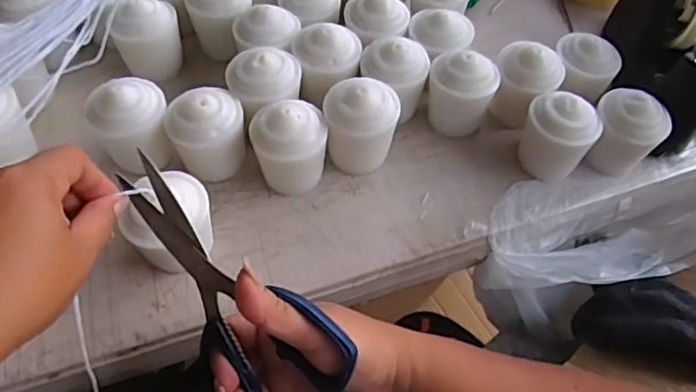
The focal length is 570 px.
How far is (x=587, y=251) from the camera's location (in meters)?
0.516

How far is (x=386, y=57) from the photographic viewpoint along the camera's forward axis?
0.458 metres

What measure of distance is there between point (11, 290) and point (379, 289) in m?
0.264

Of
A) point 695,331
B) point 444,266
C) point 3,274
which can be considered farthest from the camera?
point 695,331

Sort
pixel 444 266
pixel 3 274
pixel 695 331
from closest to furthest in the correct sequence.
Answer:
pixel 3 274, pixel 444 266, pixel 695 331

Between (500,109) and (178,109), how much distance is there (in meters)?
0.274

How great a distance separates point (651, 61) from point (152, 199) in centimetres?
43.7

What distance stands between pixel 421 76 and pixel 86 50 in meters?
0.280

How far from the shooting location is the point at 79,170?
29.9cm

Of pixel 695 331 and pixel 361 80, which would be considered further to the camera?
pixel 695 331

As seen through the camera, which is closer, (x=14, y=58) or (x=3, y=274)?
(x=3, y=274)

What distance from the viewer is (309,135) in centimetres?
42.1

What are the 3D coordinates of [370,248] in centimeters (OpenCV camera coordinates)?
(1.8, 3.9, 44.0)

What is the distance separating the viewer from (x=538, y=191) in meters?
0.471

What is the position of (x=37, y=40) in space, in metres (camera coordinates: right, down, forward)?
(-0.241, -0.122, 0.452)

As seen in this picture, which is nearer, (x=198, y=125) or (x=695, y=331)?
(x=198, y=125)

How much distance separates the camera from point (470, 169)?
487 mm

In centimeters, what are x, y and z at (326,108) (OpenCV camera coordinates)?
(-1.6, -6.8, 43.5)

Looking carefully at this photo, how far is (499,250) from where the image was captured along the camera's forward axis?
463 millimetres

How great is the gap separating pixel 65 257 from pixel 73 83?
11.74 inches

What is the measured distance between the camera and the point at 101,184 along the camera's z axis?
12.62 inches

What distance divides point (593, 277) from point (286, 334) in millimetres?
331

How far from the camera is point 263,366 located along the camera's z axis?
0.364 meters
